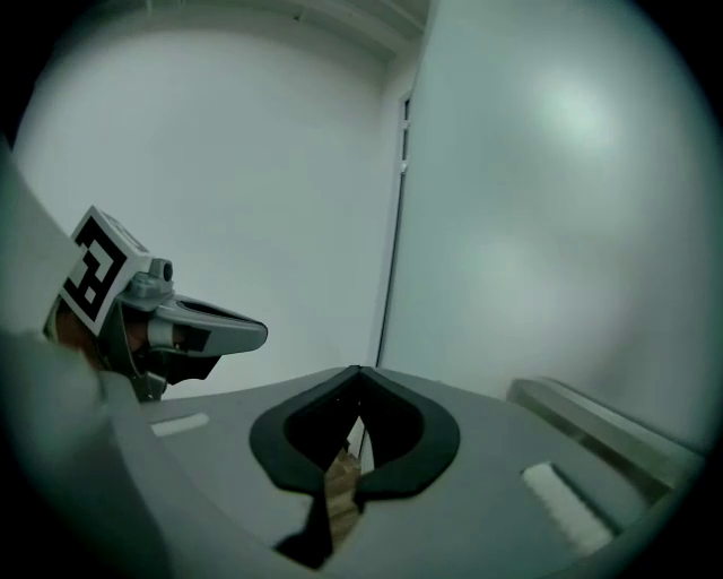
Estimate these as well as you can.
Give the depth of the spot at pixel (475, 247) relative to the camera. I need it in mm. The camera is 477 mm from the spot at pixel (475, 247).
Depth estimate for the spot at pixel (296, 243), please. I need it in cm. 70.2 cm, roughly.
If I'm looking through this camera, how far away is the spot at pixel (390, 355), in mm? That's 717 mm.
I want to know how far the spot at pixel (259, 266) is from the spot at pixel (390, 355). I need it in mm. Just about 681 mm.
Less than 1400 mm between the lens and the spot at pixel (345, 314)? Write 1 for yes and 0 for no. 1
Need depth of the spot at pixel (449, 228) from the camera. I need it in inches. Roughly 21.9 in.
